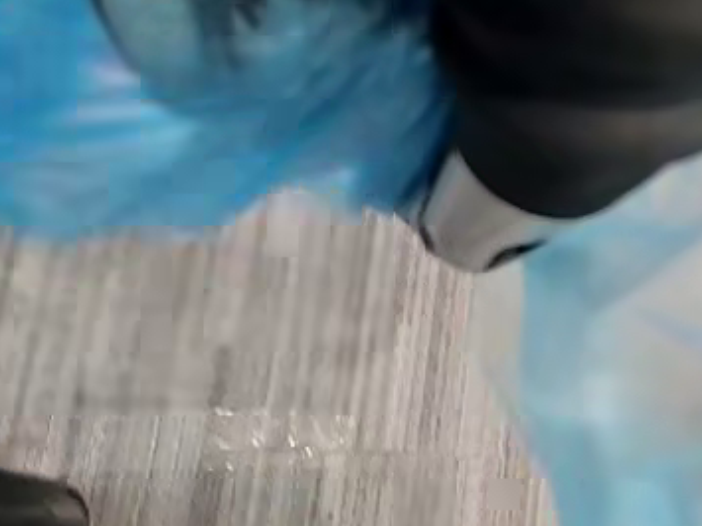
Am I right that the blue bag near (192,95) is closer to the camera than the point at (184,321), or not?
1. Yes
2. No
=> 1
